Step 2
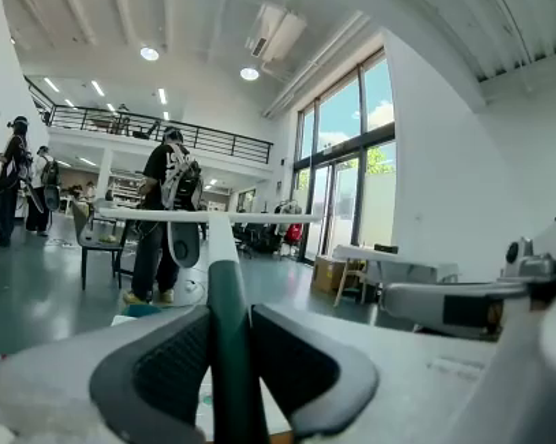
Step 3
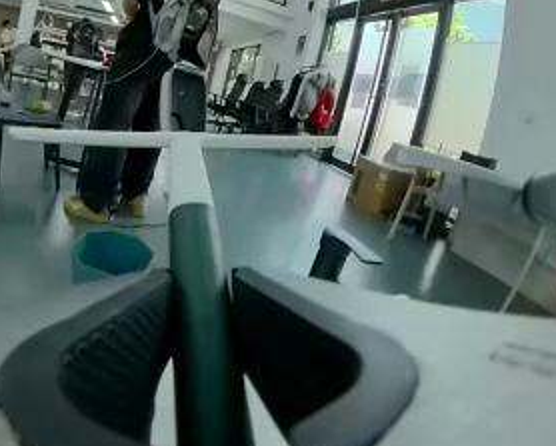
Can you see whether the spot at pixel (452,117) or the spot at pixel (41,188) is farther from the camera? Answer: spot at pixel (452,117)
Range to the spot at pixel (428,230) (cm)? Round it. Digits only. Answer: 269
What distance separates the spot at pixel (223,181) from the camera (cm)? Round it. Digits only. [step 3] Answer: 255
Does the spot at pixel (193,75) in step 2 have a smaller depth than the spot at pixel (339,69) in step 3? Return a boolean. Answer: False
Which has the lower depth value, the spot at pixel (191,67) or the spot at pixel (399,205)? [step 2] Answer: spot at pixel (399,205)
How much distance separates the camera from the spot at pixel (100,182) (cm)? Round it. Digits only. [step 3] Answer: 121
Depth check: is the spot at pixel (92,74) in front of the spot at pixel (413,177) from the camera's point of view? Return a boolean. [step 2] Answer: False
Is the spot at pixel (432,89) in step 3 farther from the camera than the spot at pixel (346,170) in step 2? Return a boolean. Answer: False
